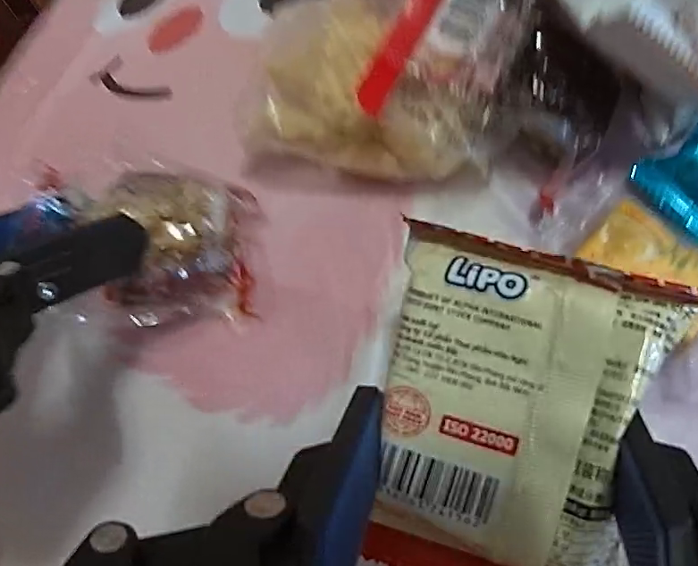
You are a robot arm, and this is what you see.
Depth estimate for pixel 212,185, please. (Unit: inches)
7.7 inches
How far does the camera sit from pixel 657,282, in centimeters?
9.0 centimeters
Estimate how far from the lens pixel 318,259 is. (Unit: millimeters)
185 millimeters
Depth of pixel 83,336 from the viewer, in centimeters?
20.4 centimeters
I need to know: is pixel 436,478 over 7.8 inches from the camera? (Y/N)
N
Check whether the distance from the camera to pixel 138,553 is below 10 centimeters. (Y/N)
Y
